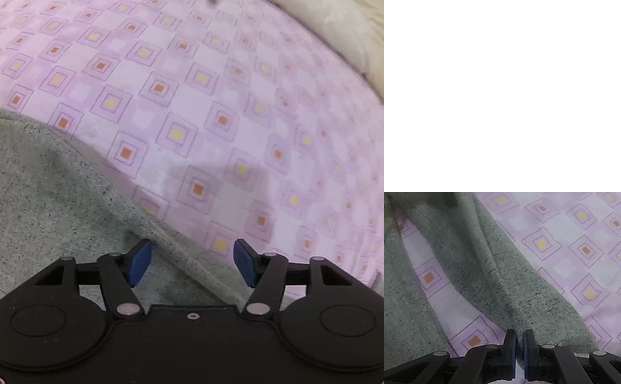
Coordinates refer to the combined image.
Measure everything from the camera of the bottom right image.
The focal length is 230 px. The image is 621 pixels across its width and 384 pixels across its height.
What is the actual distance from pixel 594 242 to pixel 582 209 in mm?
57

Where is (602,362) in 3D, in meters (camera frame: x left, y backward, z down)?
(-0.036, -0.078, 0.028)

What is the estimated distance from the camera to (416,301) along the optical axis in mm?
184

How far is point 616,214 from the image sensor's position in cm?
30.0

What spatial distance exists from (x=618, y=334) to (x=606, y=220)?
0.16 m

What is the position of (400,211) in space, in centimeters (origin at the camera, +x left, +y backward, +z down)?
(11.6, -24.0, -8.6)

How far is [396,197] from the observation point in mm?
236

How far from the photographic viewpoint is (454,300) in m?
0.20

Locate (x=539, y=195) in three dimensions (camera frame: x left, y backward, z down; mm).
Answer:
(-47, -291, -122)

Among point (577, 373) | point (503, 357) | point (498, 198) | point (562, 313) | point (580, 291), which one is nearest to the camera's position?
point (577, 373)

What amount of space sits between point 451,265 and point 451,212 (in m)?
0.07

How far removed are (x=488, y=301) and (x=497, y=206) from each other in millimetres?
137

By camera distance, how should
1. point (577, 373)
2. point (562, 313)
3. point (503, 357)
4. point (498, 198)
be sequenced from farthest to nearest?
point (498, 198) > point (562, 313) > point (503, 357) > point (577, 373)

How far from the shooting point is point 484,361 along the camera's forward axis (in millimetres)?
88

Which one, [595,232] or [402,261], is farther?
[595,232]

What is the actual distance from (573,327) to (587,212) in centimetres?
18.5

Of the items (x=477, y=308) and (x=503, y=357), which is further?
(x=477, y=308)

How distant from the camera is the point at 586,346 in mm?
172

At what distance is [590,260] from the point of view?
0.25 metres

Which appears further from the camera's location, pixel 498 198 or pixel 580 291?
pixel 498 198

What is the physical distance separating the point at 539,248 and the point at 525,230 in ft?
0.09

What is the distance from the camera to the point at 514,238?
0.25 meters

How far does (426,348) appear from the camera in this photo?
161 millimetres
